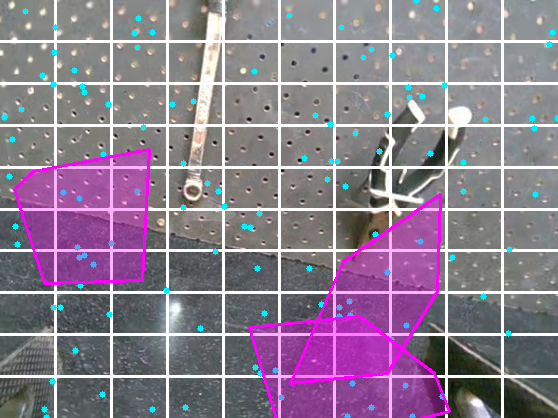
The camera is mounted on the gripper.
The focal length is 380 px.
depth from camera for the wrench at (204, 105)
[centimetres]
31.7 centimetres.
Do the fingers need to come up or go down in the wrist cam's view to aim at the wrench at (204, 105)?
Up.
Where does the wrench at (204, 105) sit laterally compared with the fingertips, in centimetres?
Left: 3.9 centimetres.
